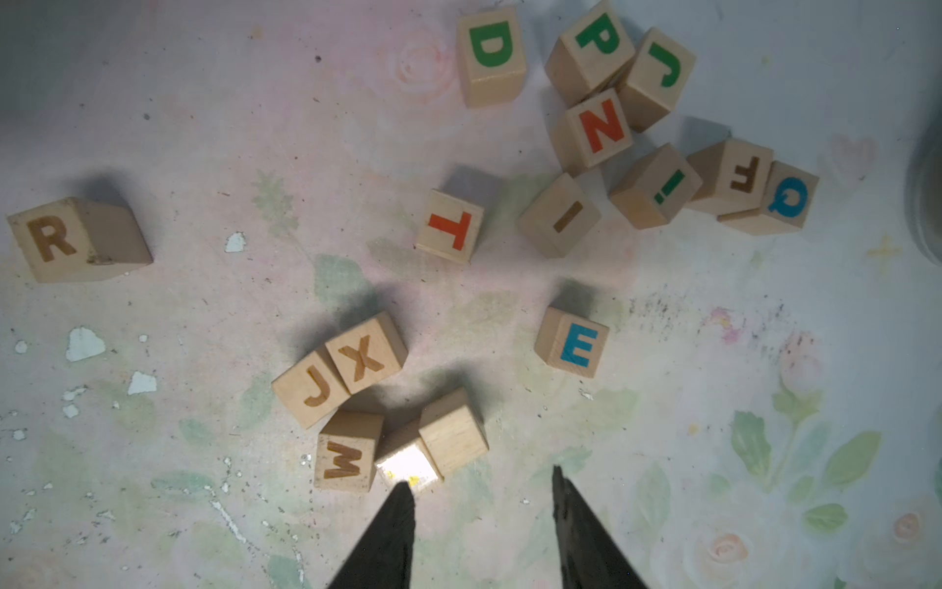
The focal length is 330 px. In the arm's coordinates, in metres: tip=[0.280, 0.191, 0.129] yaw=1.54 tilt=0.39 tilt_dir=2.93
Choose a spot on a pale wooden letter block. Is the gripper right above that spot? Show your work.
Pale wooden letter block: at (348, 438)
Going straight down, the gripper lands at: (468, 371)
Error right in the image: about -0.066 m
Error up in the image: about -0.024 m
Image right, in the arm's axes = (cos(yaw), sin(yaw)) = (cos(1.54), sin(1.54)) = (0.031, 1.000)
Image up, in the arm's axes = (-sin(yaw), cos(yaw)) = (-1.000, 0.031)
Move = error right * image right + error up * image up = -0.066 * (0.031, 1.000) + (-0.024) * (-1.000, 0.031) = (0.022, -0.067) m
Goal = tip + move = (0.280, 0.191) + (0.022, -0.067) = (0.302, 0.124) m
Length of the move = sqrt(0.022^2 + (-0.067)^2) = 0.071 m
Lined up (within 0.02 m)? 0.071 >= 0.02, so no
